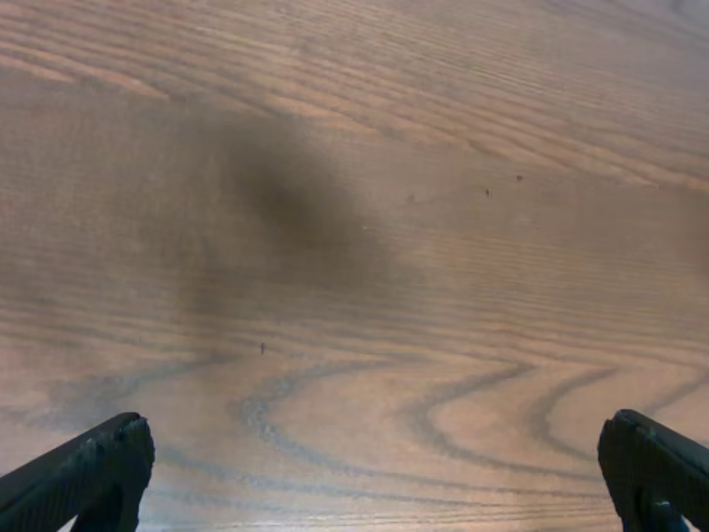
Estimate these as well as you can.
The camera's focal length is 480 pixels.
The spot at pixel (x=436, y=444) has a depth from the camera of 33 centimeters.
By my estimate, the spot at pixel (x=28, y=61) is 34 centimeters from the camera.
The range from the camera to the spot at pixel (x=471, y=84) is 43 centimeters.
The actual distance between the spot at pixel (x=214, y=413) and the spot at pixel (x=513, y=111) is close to 36 centimeters.
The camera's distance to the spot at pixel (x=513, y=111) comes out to 44 centimeters.
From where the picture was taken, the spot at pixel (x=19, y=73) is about 33 centimeters away.
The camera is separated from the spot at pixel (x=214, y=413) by 30 centimeters.
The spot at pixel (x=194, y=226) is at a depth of 33 centimeters.
